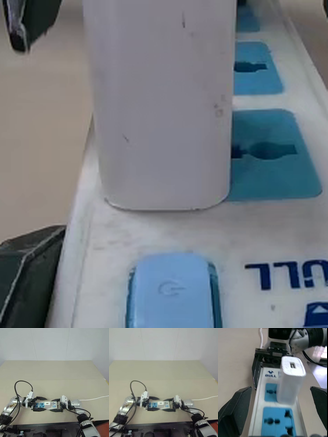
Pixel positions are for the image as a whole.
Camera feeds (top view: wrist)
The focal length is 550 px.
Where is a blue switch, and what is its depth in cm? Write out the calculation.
Position in the image: (168, 307)
Endpoints: (128, 311), (214, 311)
Apparent size = 214 - 128 = 86 px
Real size ≈ 1.1 cm
Distance from the camera = focal length · real size / apparent size = 550 · 1.1 / 86 = 7.0 cm
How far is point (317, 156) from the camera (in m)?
0.108
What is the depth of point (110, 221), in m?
0.093
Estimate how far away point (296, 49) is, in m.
0.151
